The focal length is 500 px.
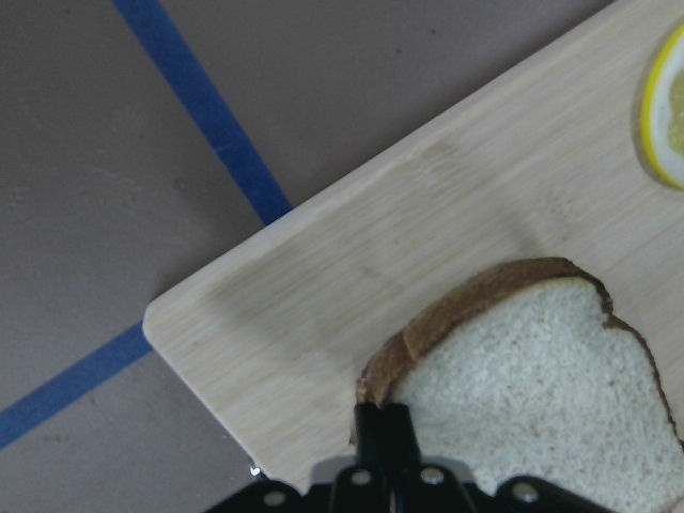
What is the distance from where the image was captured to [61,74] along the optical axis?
124mm

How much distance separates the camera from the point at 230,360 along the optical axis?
0.144m

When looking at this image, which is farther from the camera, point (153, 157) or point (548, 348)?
point (548, 348)

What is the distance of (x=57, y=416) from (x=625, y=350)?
18.4cm

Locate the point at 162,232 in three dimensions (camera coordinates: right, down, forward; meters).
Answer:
(-0.052, -0.007, 0.142)

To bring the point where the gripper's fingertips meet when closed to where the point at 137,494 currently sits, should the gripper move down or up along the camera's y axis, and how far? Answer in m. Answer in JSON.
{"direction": "down", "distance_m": 0.021}

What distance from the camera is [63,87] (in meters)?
0.125

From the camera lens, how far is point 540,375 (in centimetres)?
16.1

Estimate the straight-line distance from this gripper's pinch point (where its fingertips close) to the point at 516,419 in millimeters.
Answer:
45

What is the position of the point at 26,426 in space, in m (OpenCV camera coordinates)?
(-0.096, 0.051, 0.148)

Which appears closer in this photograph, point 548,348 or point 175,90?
point 175,90

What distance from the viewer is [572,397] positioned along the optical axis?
6.57 inches

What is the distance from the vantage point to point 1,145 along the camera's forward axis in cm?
12.6

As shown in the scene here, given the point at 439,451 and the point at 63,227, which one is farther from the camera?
the point at 439,451

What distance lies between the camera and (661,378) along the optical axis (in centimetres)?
19.2

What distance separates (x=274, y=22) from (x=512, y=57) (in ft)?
0.239

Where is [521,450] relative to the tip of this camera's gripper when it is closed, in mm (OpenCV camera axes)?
(48, 7, 7)

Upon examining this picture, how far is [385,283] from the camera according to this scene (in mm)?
150

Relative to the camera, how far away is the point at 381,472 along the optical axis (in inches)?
4.56

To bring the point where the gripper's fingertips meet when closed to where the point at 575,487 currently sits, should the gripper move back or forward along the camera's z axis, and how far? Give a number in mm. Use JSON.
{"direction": "forward", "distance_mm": 19}

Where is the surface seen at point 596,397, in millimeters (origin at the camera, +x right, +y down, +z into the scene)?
(87, 48, 170)

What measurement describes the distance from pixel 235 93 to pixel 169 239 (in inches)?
1.79

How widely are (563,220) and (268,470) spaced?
0.124 m

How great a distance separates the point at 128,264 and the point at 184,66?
0.057 m

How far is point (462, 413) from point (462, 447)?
0.042 ft
